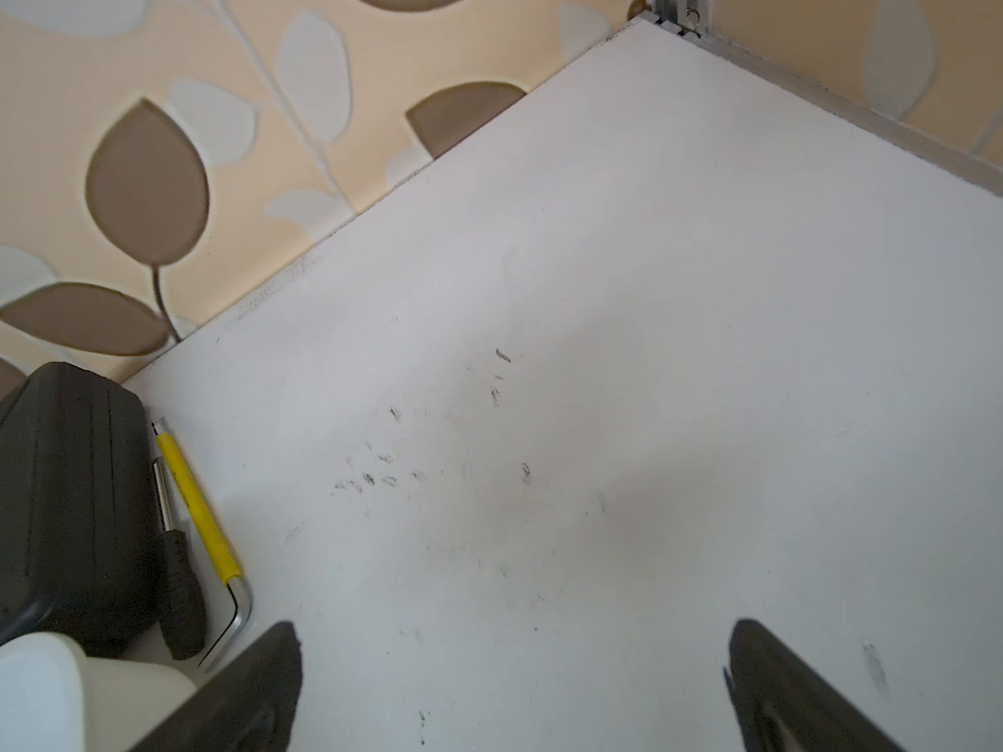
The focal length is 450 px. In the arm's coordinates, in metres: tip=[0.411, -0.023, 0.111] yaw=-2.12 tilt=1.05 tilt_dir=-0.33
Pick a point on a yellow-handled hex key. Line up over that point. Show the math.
Yellow-handled hex key: at (199, 508)
Going straight down, the gripper lands at: (599, 670)
Offset right in the image ≈ -0.233 m
Offset up in the image ≈ 0.078 m
Image right, in the arm's axes = (cos(yaw), sin(yaw)) = (cos(-2.12), sin(-2.12)) = (-0.522, -0.853)
Image up, in the arm's axes = (-sin(yaw), cos(yaw)) = (0.853, -0.522)
Move = offset right * image right + offset up * image up = -0.233 * (-0.522, -0.853) + 0.078 * (0.853, -0.522) = (0.188, 0.158) m
New position = tip + move = (0.411, -0.023) + (0.188, 0.158) = (0.599, 0.135) m
Length of the move = sqrt(0.188^2 + 0.158^2) = 0.246 m
Lined up to begin with (within 0.02 m)? 0.246 >= 0.02, so no
